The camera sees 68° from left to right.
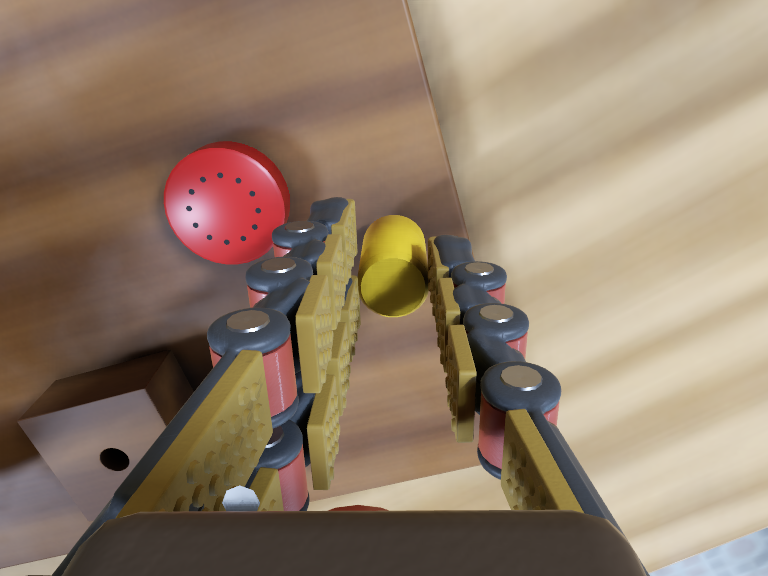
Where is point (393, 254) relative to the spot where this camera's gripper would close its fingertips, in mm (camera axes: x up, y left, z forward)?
(11, -1, 13)

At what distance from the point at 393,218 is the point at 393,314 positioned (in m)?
0.041

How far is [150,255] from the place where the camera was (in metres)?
0.237

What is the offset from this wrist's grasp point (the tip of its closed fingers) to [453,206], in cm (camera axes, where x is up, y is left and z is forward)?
(3.2, -2.5, 5.6)

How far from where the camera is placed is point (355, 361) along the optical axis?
0.844ft

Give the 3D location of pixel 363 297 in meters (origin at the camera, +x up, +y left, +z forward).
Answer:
(-0.003, 0.007, 0.188)

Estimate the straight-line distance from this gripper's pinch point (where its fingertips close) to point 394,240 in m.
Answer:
0.028

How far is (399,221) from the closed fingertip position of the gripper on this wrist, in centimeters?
4.8

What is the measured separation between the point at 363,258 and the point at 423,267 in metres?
0.021

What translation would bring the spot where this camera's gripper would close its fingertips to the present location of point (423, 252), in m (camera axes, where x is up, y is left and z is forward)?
(0.013, -0.011, 0.029)

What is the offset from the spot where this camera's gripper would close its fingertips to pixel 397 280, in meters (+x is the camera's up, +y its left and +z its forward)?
(0.003, -0.002, 0.016)

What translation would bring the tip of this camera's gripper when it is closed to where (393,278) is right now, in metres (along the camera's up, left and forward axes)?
(0.003, -0.001, 0.016)

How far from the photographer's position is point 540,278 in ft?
0.823

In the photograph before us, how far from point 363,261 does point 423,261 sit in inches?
0.78

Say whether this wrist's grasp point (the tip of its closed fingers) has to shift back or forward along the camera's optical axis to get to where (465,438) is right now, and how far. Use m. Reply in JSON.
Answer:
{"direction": "back", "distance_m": 0.050}

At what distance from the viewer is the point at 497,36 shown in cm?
21.0

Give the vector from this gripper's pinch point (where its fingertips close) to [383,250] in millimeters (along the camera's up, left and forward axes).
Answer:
(12, 3, 16)

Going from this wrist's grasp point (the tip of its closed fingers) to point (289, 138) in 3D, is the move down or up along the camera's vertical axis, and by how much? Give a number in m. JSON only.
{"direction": "up", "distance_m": 0.057}

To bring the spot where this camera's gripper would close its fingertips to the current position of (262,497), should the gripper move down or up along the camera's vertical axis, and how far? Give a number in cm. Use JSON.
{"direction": "down", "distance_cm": 3.7}

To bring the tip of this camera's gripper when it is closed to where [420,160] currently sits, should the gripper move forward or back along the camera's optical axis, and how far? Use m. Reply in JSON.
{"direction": "forward", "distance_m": 0.049}
